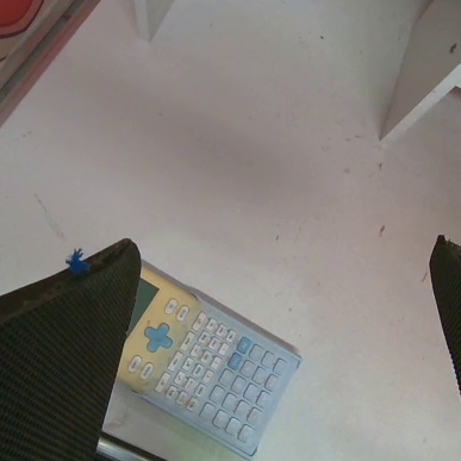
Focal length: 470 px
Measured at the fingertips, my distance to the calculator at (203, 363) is 22.9 centimetres.
